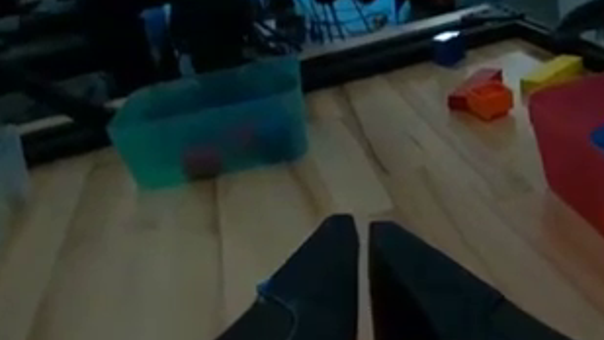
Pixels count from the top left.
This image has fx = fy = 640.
What is the depth value of the spot at pixel 118,122?
60.5 centimeters
Taking depth into account, what's the distance between the spot at pixel 100,129 and the spot at pixel 585,208?
53.4 centimeters
How far from the camera would you say the spot at pixel 520,18 is?
78.1 centimeters
Tell me how far into the scene the spot at pixel 100,129 sits, measured from the camera.
73.8 centimeters
Depth order question: does the spot at pixel 20,57 come after the spot at pixel 585,208 going away from the camera?
Yes
Camera distance of the spot at pixel 507,75?
67.3 centimeters
Give me the range from the camera to the spot at pixel 176,210.
56.2 centimeters
Could you work out the distance between the spot at pixel 176,210 and the spot at pixel 118,122?
11.2 centimeters
